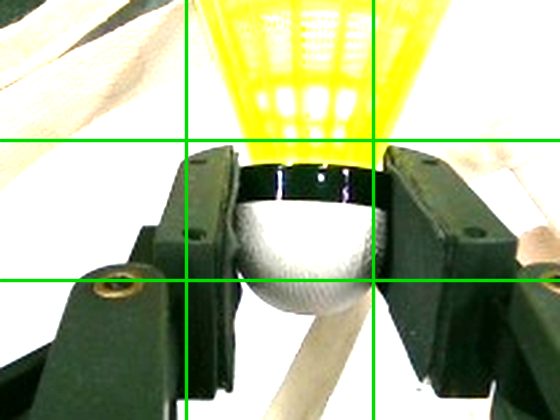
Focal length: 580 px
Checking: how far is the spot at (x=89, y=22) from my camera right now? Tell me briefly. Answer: The depth is 0.132 m.
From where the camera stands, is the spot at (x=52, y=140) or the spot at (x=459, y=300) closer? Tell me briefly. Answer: It's the spot at (x=459, y=300).
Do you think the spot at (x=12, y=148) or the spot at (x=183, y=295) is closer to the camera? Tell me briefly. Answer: It looks like the spot at (x=183, y=295) is nearer.
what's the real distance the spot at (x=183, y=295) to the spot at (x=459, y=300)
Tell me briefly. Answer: It comes to 0.035 m.
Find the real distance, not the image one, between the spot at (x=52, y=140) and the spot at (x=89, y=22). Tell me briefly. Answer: approx 0.069 m
